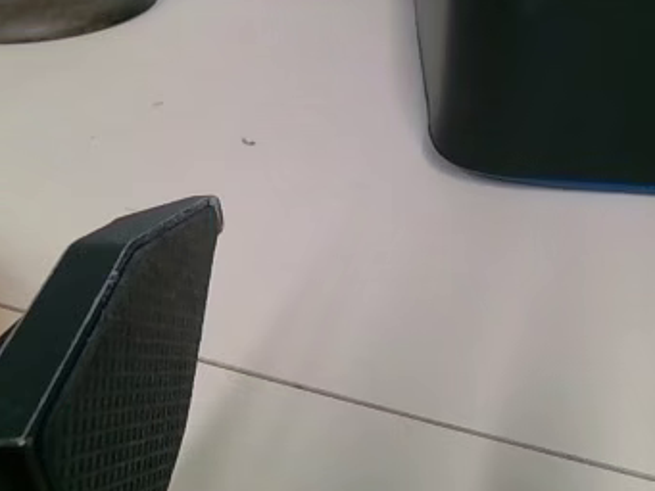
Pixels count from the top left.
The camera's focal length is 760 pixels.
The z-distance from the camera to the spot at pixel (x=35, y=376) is 64 mm.
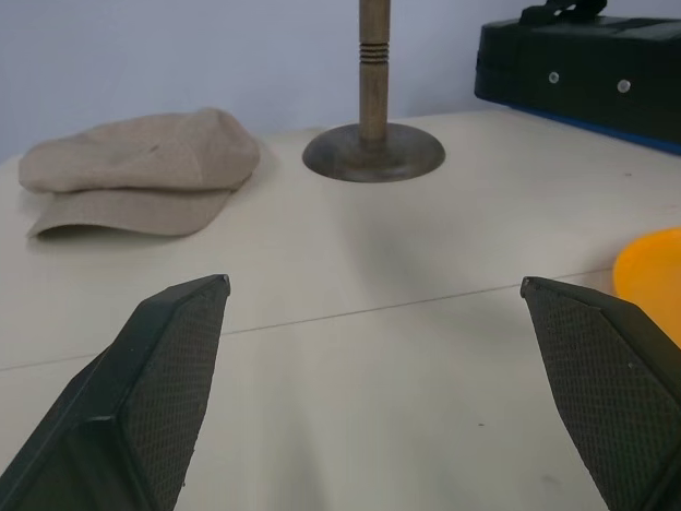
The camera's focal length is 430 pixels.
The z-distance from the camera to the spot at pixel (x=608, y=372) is 71 mm.
